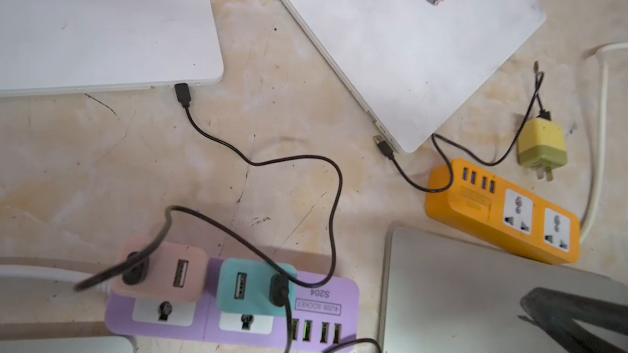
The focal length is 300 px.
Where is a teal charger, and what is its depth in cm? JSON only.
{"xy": [251, 290], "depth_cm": 15.0}
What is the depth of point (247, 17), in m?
0.262
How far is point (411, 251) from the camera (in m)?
0.256
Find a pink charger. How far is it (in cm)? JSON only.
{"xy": [161, 273], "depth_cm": 14.0}
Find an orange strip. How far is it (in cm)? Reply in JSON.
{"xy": [468, 204], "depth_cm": 26.0}
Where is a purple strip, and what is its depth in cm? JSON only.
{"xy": [207, 322], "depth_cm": 18.3}
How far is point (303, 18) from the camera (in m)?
0.267
